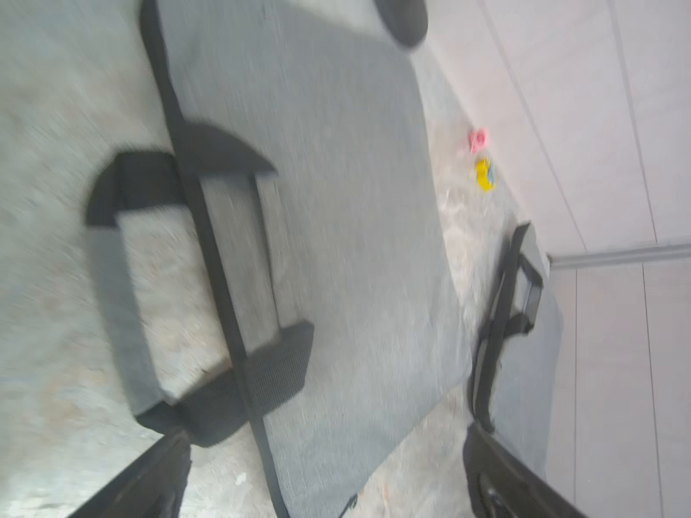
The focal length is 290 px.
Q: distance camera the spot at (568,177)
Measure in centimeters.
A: 62.9 cm
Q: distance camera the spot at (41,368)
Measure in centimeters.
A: 14.3 cm
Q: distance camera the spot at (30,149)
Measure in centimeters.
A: 14.9 cm
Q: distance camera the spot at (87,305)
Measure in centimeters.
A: 15.8 cm
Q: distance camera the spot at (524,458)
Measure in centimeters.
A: 47.7 cm
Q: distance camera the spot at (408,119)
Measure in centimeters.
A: 39.1 cm
